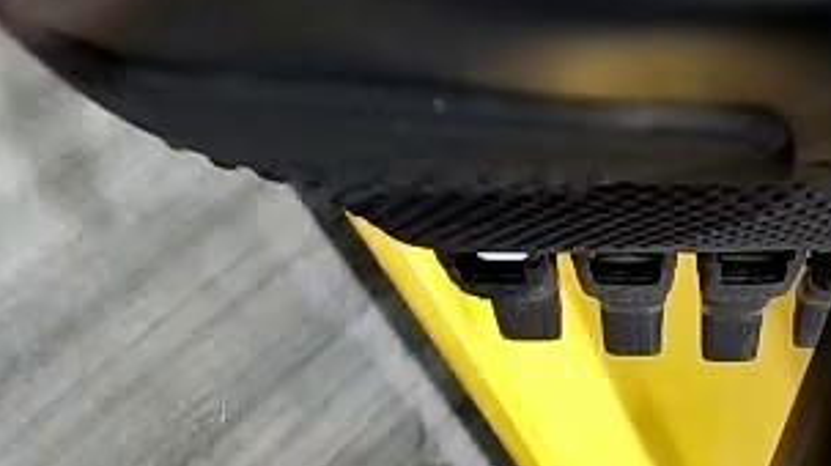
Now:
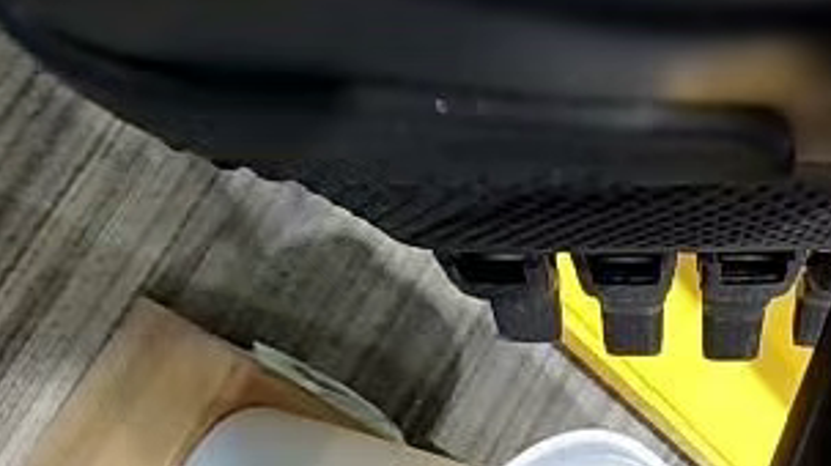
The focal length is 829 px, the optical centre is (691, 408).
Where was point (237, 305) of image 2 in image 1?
out of view
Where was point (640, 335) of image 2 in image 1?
on the gripper
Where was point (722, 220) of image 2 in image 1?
on the gripper
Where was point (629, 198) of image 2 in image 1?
on the gripper
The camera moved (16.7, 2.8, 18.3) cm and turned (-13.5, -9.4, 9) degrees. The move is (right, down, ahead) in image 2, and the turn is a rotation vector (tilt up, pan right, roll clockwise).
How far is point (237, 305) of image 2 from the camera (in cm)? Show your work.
Match in image 1: out of view, so can't triangulate
Estimated depth ≈ 62.3 cm
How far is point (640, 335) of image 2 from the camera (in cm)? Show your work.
Match in image 1: it moves with the camera, so can't triangulate
Estimated depth ≈ 16.1 cm
